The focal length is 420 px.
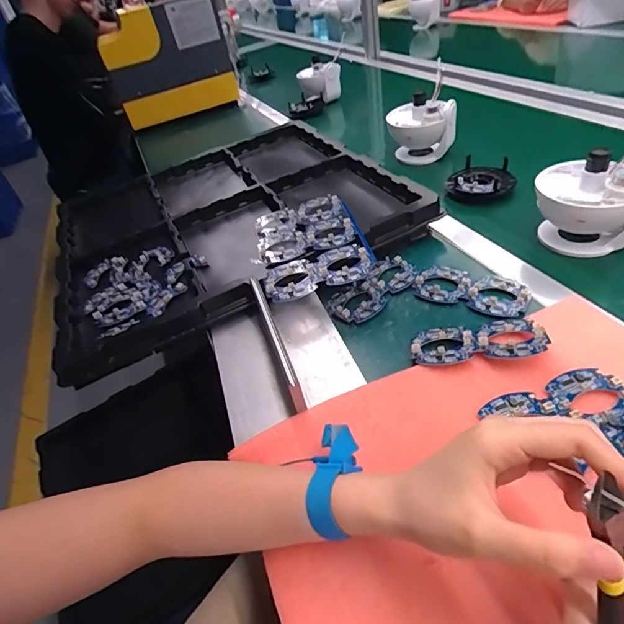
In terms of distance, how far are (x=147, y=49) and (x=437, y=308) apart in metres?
1.06

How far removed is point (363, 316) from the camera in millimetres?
499

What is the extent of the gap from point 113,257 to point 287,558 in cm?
51.6

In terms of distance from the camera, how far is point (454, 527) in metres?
0.21

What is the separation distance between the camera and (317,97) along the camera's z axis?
1.15 m

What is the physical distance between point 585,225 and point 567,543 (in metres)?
0.42

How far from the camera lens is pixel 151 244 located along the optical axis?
2.174 feet

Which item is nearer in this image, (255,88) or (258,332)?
(258,332)

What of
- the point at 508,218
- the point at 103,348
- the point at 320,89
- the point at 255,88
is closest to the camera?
the point at 103,348

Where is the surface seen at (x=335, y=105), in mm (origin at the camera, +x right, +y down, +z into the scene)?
(64, -558, 1137)

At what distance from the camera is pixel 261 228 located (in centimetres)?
59.2

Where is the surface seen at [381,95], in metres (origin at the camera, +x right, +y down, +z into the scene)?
(0.233, -0.730, 1.421)

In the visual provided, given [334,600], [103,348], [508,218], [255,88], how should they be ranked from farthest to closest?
[255,88], [508,218], [103,348], [334,600]

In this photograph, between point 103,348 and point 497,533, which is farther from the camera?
point 103,348

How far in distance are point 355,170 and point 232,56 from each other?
82.4cm

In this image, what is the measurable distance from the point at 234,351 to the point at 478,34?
1790mm

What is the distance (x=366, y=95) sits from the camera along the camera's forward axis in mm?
1395

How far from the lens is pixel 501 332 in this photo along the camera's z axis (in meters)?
0.43

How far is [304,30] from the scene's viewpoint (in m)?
2.40

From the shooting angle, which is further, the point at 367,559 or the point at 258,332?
the point at 258,332

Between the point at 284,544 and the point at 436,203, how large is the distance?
1.490 ft

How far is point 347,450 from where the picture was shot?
30.8 cm

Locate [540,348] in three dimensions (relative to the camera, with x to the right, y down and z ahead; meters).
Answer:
(0.214, 0.035, 0.394)
